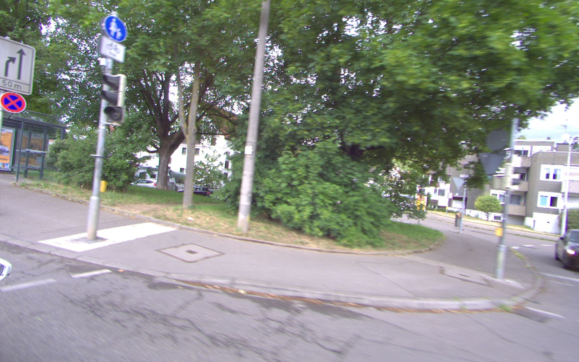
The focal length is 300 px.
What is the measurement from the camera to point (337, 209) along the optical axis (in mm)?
8780

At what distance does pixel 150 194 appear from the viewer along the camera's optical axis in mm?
14708

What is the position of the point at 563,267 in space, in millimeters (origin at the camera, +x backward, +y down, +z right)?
(-11358, 2871, 10390)

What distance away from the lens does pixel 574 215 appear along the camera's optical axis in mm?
27359

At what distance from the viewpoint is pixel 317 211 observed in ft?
26.6

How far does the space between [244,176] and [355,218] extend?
133 inches

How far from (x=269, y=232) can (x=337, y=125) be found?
11.2 ft

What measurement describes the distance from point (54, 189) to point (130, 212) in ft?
14.8

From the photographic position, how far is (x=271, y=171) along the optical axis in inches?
384

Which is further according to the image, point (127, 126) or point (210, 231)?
point (127, 126)

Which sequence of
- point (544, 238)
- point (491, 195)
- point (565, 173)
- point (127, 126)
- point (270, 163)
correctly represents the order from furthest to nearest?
1. point (491, 195)
2. point (565, 173)
3. point (544, 238)
4. point (127, 126)
5. point (270, 163)

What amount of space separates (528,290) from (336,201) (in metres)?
4.87

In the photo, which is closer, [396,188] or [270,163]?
[270,163]

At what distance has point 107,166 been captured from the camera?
437 inches

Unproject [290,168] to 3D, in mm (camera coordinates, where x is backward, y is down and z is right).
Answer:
(-8216, -556, -19)

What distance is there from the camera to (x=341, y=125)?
818 cm

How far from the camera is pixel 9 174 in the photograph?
14.6m

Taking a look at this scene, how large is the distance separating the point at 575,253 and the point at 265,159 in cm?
1133

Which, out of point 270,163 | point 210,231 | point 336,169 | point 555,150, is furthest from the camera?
point 555,150

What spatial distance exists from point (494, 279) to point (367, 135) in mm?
4615

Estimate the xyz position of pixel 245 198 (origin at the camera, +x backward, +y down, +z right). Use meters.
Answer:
(-7.71, 0.23, -1.18)

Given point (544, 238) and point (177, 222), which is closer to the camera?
point (177, 222)

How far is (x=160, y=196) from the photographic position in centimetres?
1410
